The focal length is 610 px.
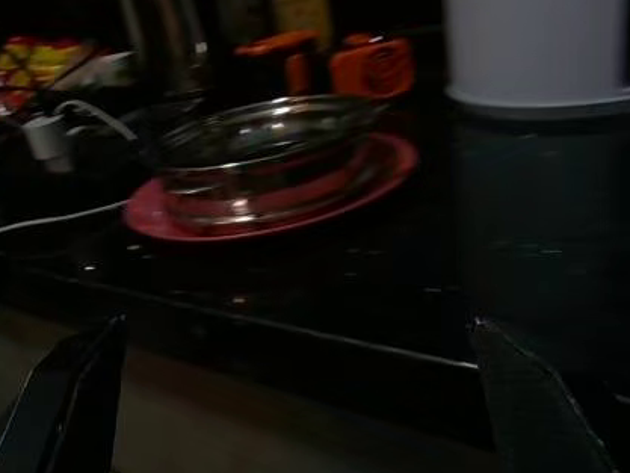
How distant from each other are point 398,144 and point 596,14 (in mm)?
174

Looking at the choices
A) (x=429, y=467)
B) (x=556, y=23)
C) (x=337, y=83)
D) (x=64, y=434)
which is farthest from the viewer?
(x=337, y=83)

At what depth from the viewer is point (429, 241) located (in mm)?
341

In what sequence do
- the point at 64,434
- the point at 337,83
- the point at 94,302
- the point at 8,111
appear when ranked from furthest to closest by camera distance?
the point at 8,111 → the point at 337,83 → the point at 94,302 → the point at 64,434

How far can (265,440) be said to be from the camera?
1.219ft

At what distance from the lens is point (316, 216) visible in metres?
0.369

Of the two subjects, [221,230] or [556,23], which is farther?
[556,23]

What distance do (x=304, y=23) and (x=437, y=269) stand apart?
1.683ft

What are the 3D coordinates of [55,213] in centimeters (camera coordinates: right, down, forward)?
(-21.9, -2.0, 50.1)

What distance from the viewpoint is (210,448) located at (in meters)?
0.410

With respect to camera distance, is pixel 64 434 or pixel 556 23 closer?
pixel 64 434

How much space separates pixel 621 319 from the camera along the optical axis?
0.828ft

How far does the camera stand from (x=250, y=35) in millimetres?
702

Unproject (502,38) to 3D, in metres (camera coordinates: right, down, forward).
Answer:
(0.151, -0.161, 0.520)

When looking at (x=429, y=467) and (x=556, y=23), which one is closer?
(x=429, y=467)

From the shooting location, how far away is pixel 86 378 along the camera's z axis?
0.081 m

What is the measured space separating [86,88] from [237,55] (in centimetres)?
29.0

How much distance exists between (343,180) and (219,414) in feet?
0.550

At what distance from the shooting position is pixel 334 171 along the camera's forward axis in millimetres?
378

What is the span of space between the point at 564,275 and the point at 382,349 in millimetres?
93

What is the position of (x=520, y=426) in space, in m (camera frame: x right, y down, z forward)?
(0.030, 0.028, 0.094)

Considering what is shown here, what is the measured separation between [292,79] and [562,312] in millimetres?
465

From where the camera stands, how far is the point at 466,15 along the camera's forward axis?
547 mm
